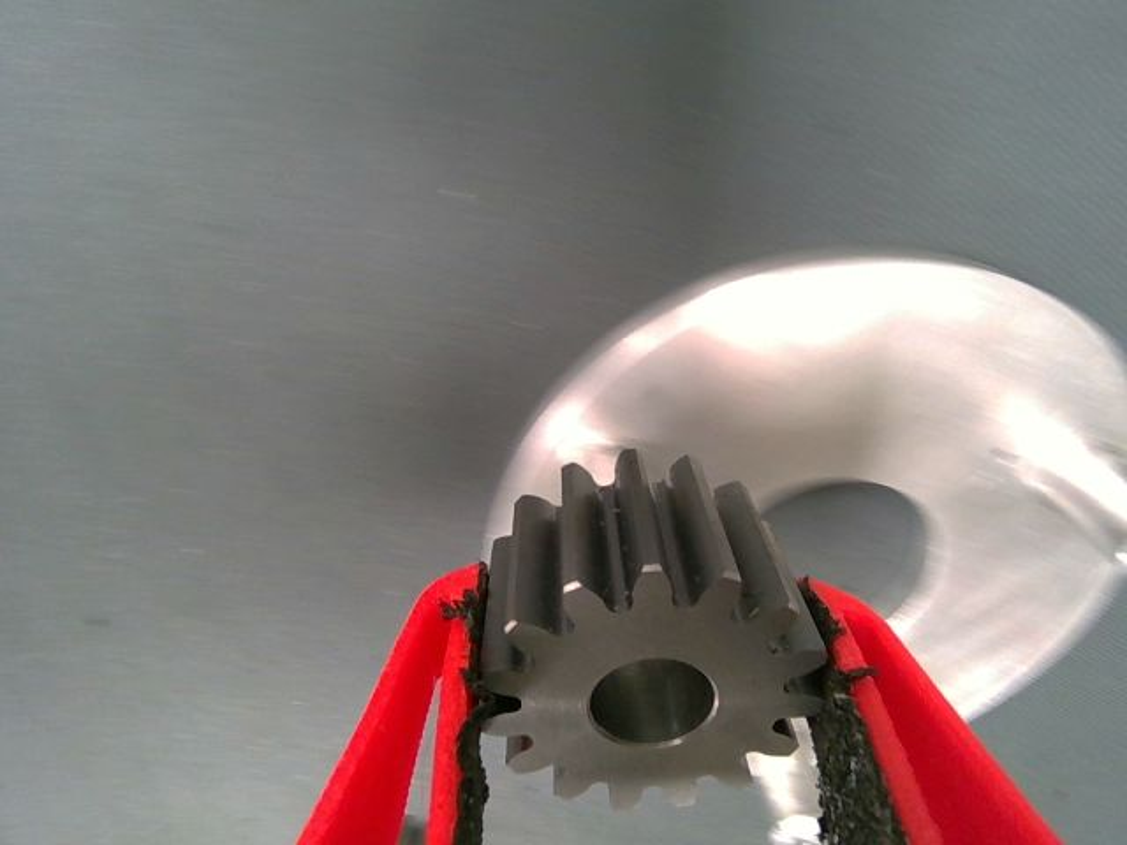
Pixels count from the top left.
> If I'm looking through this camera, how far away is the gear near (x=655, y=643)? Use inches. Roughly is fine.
3
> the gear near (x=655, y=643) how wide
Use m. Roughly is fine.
0.04
